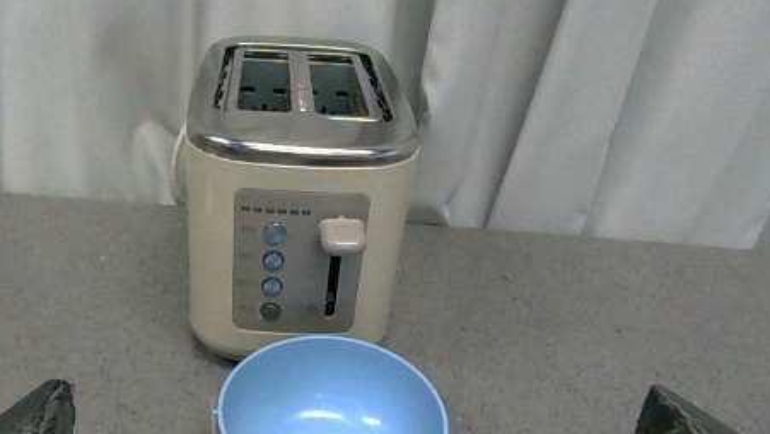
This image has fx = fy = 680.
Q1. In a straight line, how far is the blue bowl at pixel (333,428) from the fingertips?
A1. 0.364 metres, roughly.

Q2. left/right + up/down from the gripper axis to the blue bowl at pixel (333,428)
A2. It's 0.022 metres right and 0.247 metres down in the gripper's frame.

